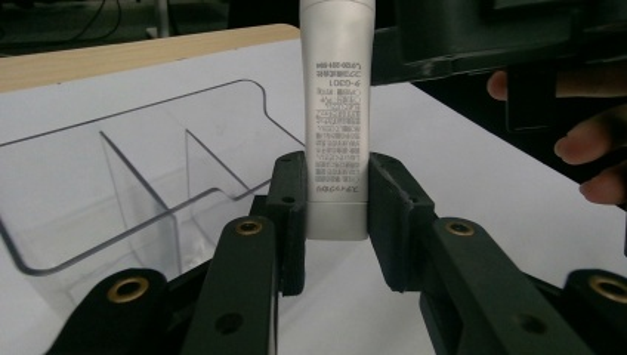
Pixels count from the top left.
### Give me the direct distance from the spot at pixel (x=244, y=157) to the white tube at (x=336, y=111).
0.134 meters

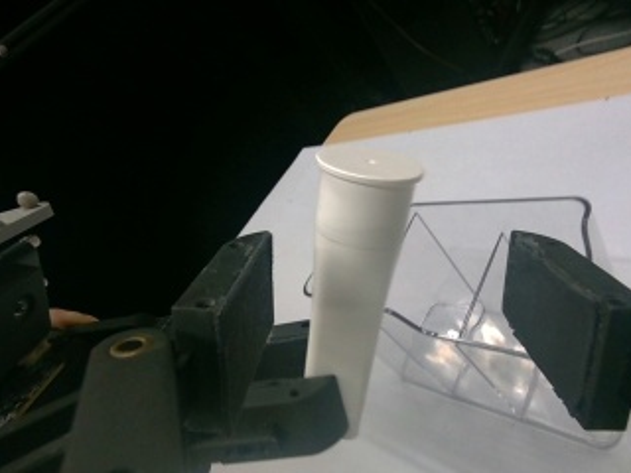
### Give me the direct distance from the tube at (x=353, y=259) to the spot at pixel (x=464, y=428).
0.174 meters

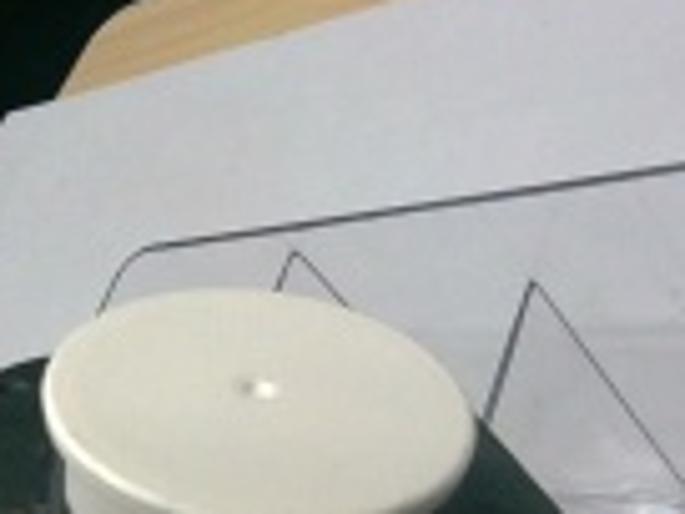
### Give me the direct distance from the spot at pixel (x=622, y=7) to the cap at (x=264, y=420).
0.308 meters

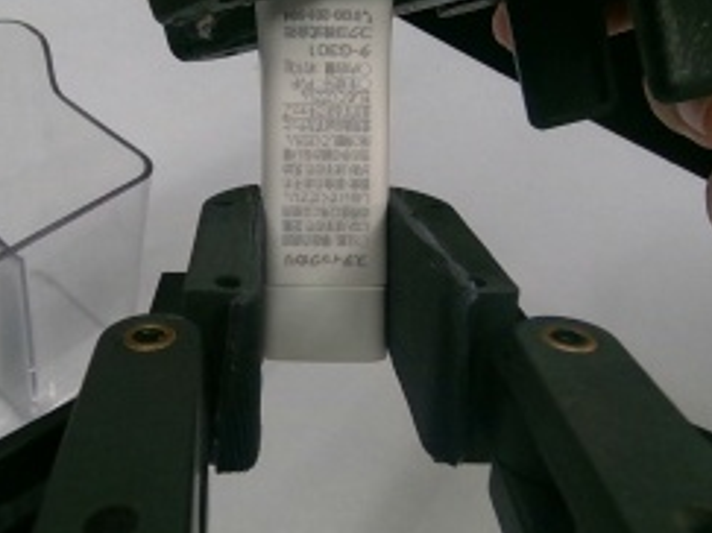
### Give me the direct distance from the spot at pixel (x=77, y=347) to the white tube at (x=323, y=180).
0.126 meters

